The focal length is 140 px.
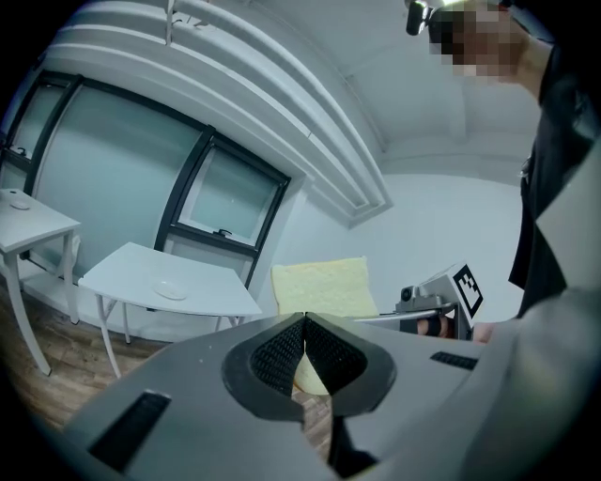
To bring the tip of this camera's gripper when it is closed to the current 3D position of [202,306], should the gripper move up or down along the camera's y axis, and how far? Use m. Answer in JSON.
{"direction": "down", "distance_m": 0.221}

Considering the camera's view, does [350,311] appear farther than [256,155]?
No

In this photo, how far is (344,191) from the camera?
1695 millimetres

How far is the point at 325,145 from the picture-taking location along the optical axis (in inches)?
41.62

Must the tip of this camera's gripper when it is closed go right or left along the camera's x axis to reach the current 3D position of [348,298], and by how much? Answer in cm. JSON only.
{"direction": "right", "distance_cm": 3.9}

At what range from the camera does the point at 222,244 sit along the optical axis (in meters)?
1.197

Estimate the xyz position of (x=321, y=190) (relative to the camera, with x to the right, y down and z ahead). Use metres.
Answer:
(0.210, -0.549, 1.480)

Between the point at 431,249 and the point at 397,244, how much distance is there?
36.4 cm

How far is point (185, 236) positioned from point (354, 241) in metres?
1.857

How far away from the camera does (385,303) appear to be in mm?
1306

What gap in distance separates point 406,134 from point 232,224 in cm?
269.3

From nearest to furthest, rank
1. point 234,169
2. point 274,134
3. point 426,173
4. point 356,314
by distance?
1. point 356,314
2. point 274,134
3. point 234,169
4. point 426,173

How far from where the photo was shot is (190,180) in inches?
36.34

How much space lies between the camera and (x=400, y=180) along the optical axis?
1.567 meters

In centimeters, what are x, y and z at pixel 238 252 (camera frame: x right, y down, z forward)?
(-62.6, 11.2, 131.0)

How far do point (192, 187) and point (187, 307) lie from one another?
1029mm

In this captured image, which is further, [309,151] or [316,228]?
[316,228]

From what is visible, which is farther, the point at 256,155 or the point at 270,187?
the point at 270,187

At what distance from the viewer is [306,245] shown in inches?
59.24

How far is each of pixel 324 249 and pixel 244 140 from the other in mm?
1405

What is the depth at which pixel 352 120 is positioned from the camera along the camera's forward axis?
139.1 cm

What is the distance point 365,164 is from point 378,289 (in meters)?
1.281

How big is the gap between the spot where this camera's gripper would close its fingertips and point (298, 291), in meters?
0.025

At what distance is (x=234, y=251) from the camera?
128.5cm

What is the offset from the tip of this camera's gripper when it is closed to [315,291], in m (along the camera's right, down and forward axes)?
(0.004, -0.004, 0.022)

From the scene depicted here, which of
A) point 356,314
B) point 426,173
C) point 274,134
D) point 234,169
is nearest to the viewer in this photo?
point 356,314

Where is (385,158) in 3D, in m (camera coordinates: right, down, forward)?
(1.273, -1.265, 1.810)
